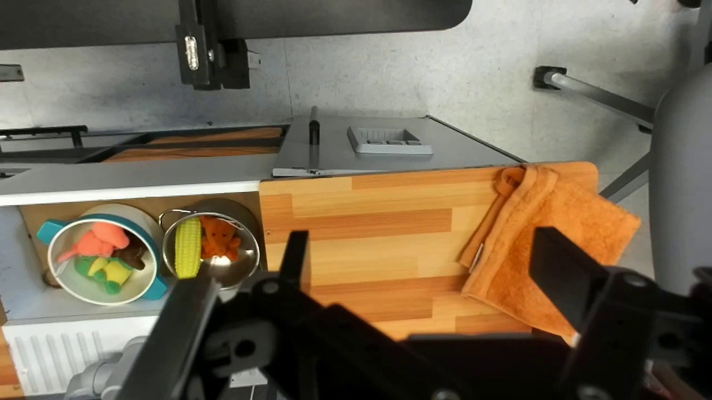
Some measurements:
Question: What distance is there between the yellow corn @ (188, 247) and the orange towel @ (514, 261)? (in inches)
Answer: about 16.3 inches

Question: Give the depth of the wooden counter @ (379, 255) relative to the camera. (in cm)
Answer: about 49.3 centimetres

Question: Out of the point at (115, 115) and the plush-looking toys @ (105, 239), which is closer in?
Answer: the plush-looking toys @ (105, 239)

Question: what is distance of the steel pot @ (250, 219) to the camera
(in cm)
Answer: about 53.6 centimetres

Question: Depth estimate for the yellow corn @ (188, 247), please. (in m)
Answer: about 0.535 metres

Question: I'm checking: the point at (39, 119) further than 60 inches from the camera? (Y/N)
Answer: N

